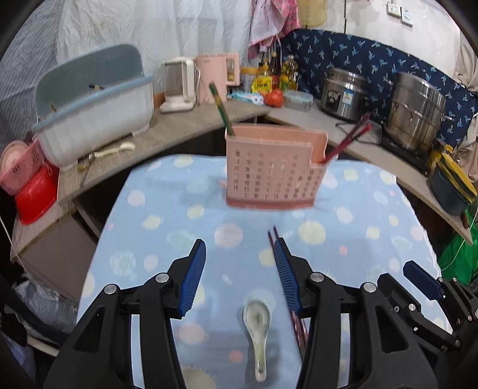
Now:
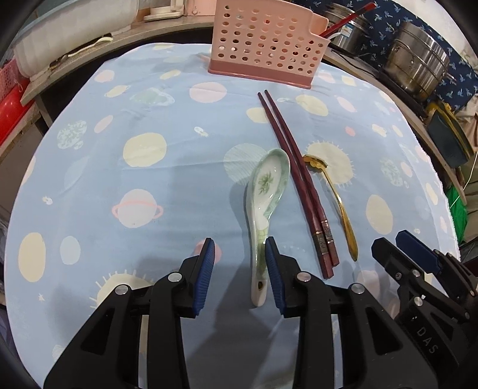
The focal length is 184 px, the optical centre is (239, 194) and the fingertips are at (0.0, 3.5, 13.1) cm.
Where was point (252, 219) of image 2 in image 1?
[252, 337]
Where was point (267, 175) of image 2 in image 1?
[258, 314]
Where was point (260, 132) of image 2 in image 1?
[268, 274]
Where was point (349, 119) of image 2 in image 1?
[345, 234]
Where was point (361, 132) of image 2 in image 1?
[354, 246]
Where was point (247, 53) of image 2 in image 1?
[257, 191]
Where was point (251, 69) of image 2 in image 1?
[261, 203]
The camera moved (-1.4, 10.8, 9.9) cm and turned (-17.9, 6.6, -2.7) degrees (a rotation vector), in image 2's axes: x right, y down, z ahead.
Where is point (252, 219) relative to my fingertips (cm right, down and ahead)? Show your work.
Same point in image 1: (252, 337)
Lens distortion: too large to triangulate
Depth ~ 13.3 cm
Right of the camera = (x - centre x) * depth / focal length = (252 - 239) * 13.3 / 184 = 0.9 cm
Down from the camera = (y - centre y) * depth / focal length = (219 - 194) * 13.3 / 184 = 1.8 cm
From the fingertips = (right, down, depth) - fingertips = (0.9, 1.8, 13.3) - (0.0, 3.5, 13.1) = (0.9, -1.7, 0.2) cm
Would the fingertips close on that exact spot? maybe
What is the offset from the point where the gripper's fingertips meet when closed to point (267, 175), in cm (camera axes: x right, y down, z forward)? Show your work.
Same point in image 1: (258, 314)
Lens distortion: too large to triangulate
Depth ~ 14.3 cm
Right of the camera = (x - centre x) * depth / focal length = (267 - 239) * 14.3 / 184 = 2.2 cm
Down from the camera = (y - centre y) * depth / focal length = (175 - 194) * 14.3 / 184 = -1.5 cm
From the fingertips = (right, down, depth) - fingertips = (2.2, -1.5, 14.3) - (0.0, 3.5, 13.1) = (2.2, -5.0, 1.2) cm
Would the fingertips close on that exact spot? no
